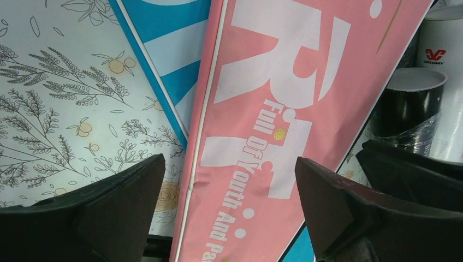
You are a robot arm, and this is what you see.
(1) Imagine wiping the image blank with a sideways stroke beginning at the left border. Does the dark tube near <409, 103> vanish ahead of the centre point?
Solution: no
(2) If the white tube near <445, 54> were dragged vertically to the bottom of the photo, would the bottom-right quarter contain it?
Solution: yes
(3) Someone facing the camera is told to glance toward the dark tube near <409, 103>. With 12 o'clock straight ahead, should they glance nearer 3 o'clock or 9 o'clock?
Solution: 9 o'clock
